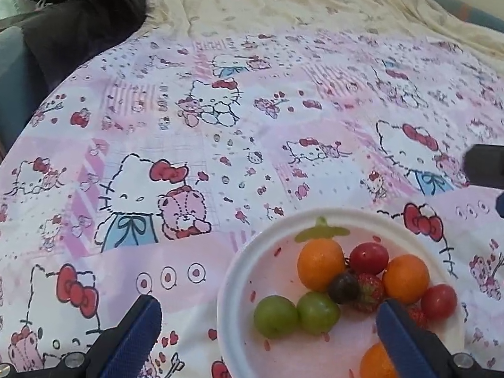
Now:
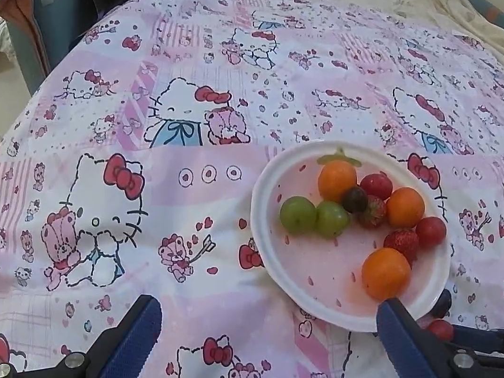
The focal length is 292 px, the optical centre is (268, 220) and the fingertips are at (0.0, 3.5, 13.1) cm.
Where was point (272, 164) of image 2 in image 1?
[240, 255]
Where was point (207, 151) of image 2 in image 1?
[164, 249]
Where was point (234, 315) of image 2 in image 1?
out of view
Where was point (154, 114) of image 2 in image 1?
[105, 206]
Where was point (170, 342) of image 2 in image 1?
out of view
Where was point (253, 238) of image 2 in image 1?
[223, 358]
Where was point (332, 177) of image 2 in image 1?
[312, 264]
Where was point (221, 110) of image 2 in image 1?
[177, 192]
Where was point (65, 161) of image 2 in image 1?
[19, 273]
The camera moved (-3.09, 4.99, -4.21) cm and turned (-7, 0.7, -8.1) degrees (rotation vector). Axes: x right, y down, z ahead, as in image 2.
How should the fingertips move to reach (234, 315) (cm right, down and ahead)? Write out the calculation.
Same point in image 1: out of view, so can't triangulate
Depth by eye ≈ 19.9 cm
Right of the camera ≈ -2.4 cm
Down from the camera ≈ 6.8 cm
Offset = (right, down, depth) − fingertips = (-2.4, 6.8, 19.9) − (0.0, 3.5, 13.1) = (-2.4, 3.3, 6.8) cm
Would closing now pinch that exact spot? no
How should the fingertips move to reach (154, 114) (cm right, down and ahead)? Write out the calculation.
Same point in image 1: (105, 206)
Lens distortion: too large to triangulate
Depth by eye ≈ 28.9 cm
Right of the camera ≈ -12.6 cm
Down from the camera ≈ -11.6 cm
Offset = (right, down, depth) − fingertips = (-12.6, -11.6, 28.9) − (0.0, 3.5, 13.1) = (-12.6, -15.1, 15.8) cm
Would closing now pinch that exact spot? no
